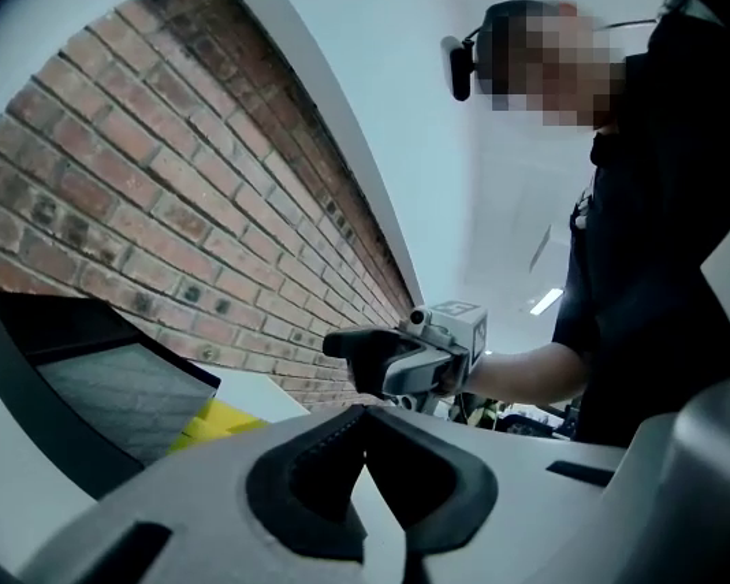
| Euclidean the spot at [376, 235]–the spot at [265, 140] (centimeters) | 60.9 |
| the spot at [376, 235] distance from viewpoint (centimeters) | 92.9 |
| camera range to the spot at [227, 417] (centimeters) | 24.6 |
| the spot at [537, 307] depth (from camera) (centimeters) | 336.2 |
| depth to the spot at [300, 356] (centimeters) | 70.8 |
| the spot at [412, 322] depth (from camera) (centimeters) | 26.3 |
